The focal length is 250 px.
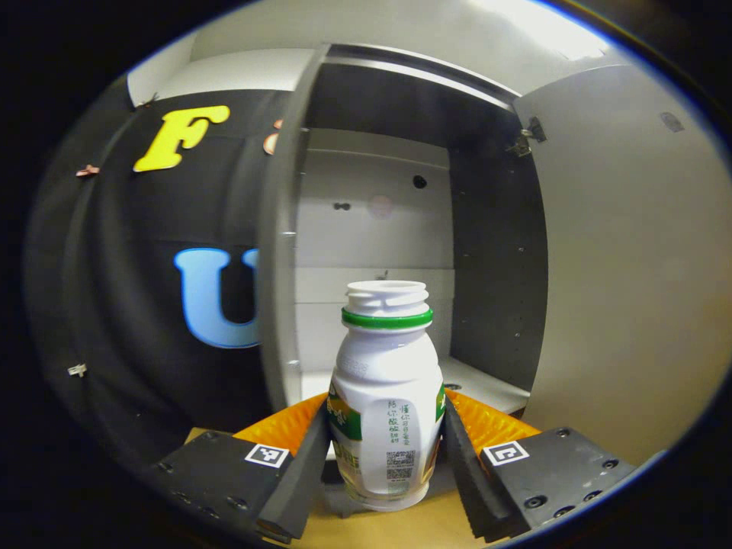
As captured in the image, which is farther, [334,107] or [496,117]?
[334,107]

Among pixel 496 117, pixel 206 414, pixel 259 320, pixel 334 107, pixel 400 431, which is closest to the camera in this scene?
pixel 400 431

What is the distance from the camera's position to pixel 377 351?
9.2cm

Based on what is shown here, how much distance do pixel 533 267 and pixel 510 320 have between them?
0.116 m

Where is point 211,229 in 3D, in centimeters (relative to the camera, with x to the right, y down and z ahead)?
(-41.9, -13.8, 55.5)

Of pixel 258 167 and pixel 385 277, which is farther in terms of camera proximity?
pixel 258 167

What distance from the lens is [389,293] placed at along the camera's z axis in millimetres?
93

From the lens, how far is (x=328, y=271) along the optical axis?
0.482m

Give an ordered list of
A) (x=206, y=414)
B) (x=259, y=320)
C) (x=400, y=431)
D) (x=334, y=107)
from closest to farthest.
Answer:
(x=400, y=431), (x=259, y=320), (x=334, y=107), (x=206, y=414)

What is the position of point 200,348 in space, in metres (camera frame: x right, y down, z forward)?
(-0.457, 0.225, 0.525)

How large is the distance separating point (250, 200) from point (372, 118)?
0.403 meters

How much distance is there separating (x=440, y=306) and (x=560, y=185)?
0.395 metres

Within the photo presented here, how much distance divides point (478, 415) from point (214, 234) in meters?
0.687

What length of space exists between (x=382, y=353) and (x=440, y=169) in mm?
610

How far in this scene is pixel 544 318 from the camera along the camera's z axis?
11.40 inches

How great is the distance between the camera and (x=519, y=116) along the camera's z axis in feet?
0.944

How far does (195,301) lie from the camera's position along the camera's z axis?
0.529 meters

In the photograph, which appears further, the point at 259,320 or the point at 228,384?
the point at 228,384

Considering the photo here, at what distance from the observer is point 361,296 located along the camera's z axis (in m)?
0.095

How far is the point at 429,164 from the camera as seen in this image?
0.551 m

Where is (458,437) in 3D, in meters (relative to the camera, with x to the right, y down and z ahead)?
(0.037, 0.078, 0.076)

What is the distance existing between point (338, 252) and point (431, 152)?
38.9cm

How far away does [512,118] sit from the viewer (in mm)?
310
